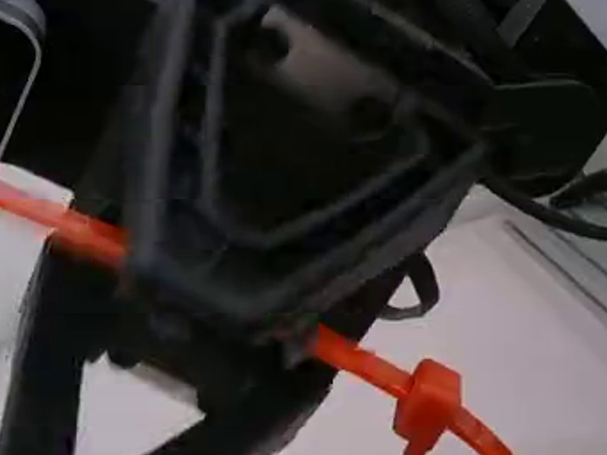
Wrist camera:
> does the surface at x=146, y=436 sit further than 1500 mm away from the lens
nope
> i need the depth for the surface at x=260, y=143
The camera is 128 mm from the surface at x=260, y=143.
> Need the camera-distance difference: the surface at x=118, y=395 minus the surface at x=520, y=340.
About 106 mm further away.
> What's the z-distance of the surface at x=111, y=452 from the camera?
I'd say 671 mm.
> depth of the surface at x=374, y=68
Around 131 mm.
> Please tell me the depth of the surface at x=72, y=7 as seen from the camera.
Looks like 162 mm.
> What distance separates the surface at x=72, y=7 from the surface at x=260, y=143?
Just about 64 mm.
